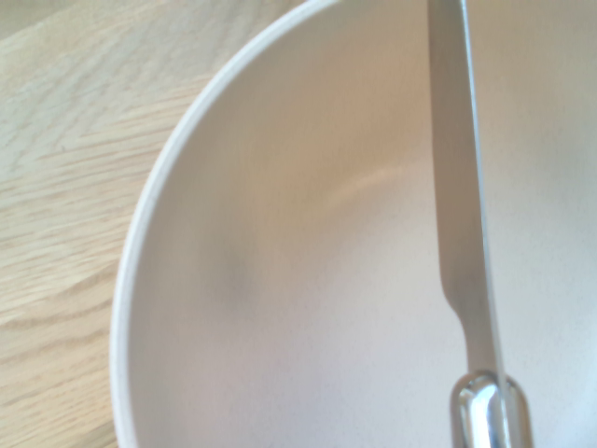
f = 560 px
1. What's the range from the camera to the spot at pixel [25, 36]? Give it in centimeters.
Somewhere near 21 cm.
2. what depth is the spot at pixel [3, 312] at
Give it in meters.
I'd estimate 0.19 m.
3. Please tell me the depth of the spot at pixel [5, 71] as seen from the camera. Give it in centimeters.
I'd estimate 21 cm.
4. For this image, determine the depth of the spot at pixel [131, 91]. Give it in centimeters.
The depth is 21 cm.
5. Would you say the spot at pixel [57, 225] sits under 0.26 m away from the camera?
Yes
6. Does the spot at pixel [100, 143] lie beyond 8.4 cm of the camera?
Yes
